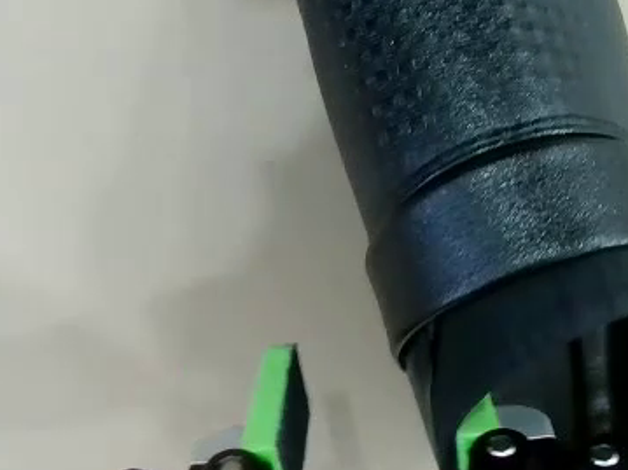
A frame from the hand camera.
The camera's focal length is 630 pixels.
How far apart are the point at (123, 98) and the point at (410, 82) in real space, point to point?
97 millimeters
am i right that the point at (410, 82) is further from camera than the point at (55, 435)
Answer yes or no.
no
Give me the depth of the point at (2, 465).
225 millimeters
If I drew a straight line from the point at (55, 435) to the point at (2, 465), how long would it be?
34 millimeters
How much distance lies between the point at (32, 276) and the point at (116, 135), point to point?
58 millimeters
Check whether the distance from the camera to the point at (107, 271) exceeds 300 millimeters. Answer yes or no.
no
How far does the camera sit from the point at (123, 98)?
181 millimeters
